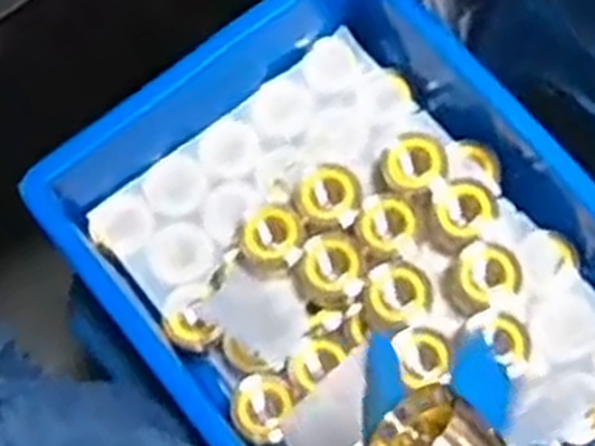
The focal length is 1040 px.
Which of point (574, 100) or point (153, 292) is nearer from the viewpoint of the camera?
point (153, 292)

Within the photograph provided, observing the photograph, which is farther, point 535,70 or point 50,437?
point 535,70

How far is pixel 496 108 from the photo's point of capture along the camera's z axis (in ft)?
2.01

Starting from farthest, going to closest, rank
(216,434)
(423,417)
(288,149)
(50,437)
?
1. (288,149)
2. (216,434)
3. (50,437)
4. (423,417)

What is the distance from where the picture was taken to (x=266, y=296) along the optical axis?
0.65 meters

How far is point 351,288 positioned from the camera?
2.134 ft

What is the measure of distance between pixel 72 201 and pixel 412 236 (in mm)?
220

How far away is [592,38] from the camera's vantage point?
72.3cm

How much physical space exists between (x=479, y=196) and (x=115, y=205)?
0.23 m

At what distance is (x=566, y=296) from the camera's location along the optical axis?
62.7 cm

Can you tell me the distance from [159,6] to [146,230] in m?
0.28

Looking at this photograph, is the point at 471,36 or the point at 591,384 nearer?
the point at 591,384

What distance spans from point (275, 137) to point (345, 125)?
0.157 ft

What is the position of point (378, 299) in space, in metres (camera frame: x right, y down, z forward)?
(0.048, 0.045, 0.616)

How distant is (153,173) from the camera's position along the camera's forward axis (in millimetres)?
683

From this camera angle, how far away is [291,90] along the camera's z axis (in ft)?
2.28

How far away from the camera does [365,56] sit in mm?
694

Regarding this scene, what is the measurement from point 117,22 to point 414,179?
1.117 feet

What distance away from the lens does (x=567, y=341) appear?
623mm

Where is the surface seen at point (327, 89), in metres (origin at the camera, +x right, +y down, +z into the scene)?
(0.019, -0.086, 0.677)

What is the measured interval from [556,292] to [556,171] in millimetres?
79

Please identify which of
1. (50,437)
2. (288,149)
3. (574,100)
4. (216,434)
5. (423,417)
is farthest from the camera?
(574,100)

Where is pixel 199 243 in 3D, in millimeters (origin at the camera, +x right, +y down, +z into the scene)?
(-61, 13, 659)
